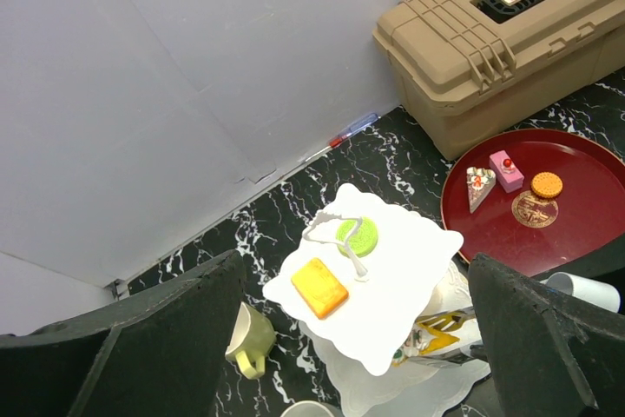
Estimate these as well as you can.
For which would a laser rangefinder at the camera measure a shorter light flight time: the orange rectangular pastry at x=320, y=288 or the pale yellow-green mug at x=253, y=336? the orange rectangular pastry
If a background remover erased everything farther away than the nearer of the pale yellow-green mug at x=253, y=336 and the orange rectangular pastry at x=320, y=288, would the pale yellow-green mug at x=253, y=336 survive? no
